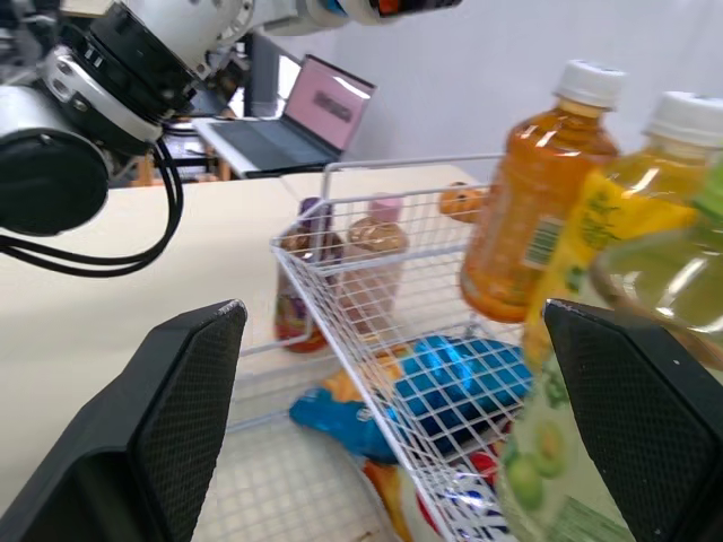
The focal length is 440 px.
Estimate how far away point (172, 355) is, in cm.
6.9
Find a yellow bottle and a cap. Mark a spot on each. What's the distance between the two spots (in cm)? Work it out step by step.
Yellow bottle: at (554, 149), depth ~ 23.9 cm
Cap: at (589, 84), depth ~ 23.0 cm
Difference across the image ~ 3.6 cm
Depth difference = 23.9 - 23.0 = 0.9 cm
Total distance = sqrt(difference across the image**2 + depth difference**2) = sqrt(3.6**2 + 0.9**2) = 3.7 cm
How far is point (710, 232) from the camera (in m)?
0.135
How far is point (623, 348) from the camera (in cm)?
7.4
